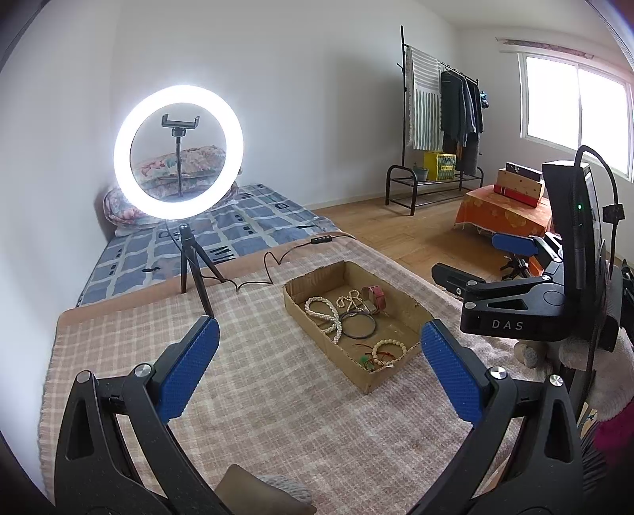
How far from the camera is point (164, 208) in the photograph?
0.400 m

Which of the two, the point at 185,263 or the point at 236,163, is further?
the point at 185,263

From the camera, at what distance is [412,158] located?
82.88 inches

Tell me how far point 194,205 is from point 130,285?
41.8cm

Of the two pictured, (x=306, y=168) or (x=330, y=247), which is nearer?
(x=330, y=247)

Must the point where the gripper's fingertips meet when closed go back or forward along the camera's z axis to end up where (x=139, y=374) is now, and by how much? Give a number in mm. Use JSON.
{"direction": "back", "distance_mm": 69}

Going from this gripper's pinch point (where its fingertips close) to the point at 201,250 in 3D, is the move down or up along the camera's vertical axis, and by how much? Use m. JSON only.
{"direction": "up", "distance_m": 0.034}

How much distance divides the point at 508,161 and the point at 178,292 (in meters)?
3.467

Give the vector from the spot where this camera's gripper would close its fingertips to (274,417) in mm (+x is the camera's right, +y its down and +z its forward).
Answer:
(-62, 204, 155)

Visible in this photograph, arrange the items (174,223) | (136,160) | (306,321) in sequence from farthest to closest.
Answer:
(136,160), (174,223), (306,321)

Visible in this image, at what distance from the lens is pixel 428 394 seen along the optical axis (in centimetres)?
30.3

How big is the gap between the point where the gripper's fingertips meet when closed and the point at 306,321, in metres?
0.286

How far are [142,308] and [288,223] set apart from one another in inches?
25.32

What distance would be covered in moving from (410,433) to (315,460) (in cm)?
13.4

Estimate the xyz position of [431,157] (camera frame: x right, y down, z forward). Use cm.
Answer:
(105.7, -87.0, 199.7)

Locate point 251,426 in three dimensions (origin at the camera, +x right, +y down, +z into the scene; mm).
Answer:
(-94, 248, 268)

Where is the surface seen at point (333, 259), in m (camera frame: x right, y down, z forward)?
(0.041, 0.025, 0.678)

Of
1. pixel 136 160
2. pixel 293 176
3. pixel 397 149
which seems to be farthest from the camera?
pixel 397 149

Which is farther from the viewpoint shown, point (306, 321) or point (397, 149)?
point (397, 149)

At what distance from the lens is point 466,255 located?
1.310 metres

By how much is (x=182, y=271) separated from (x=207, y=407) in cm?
33.3

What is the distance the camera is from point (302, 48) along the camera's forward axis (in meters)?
1.398

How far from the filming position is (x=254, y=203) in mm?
1263

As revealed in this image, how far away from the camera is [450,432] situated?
236 millimetres

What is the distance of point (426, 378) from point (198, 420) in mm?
360

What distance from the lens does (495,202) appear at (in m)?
1.345

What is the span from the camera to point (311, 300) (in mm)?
505
